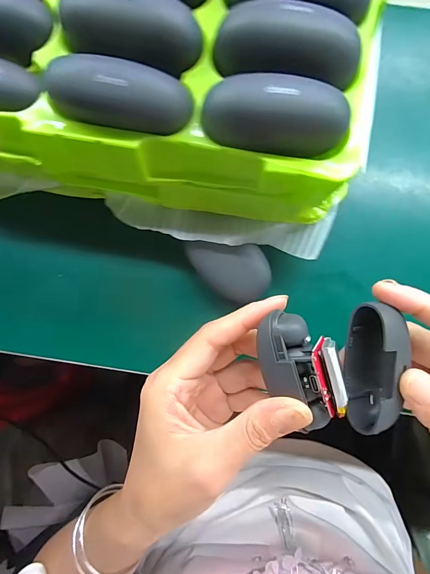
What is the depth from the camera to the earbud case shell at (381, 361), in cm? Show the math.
Edges: (379, 302), (370, 436)
True size across the view ≈ 7.2 cm
Apparent size = √((379 - 370)² + (436 - 302)²) = 134 px
Focal length ≈ 330 px
Depth = focal length · true size / apparent size = 330 · 7.2 / 134 = 17.7 cm
